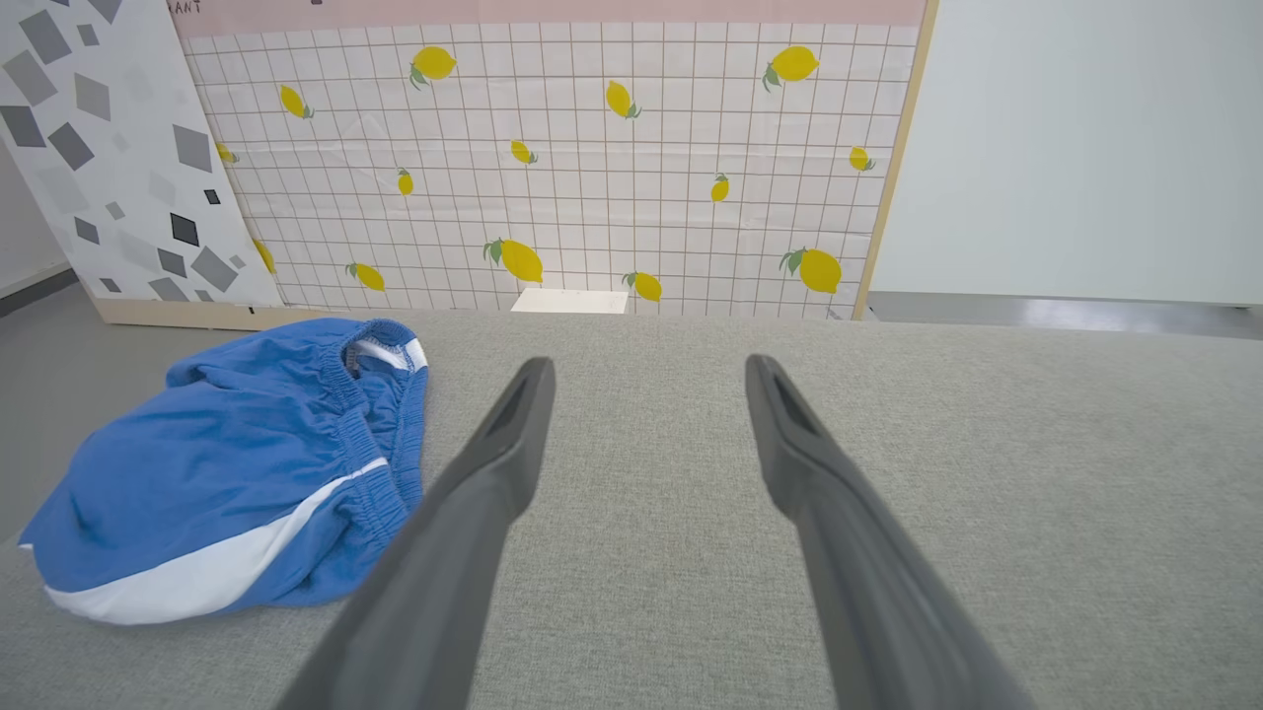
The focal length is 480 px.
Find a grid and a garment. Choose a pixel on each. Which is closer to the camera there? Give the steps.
Grid: at (612, 210), depth ~ 91.2 cm
Garment: at (234, 499), depth ~ 22.6 cm
Comparison: 22.6 < 91.2
Closer: garment
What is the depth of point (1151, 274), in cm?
103.5
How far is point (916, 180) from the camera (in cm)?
98.3
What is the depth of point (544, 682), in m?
0.192
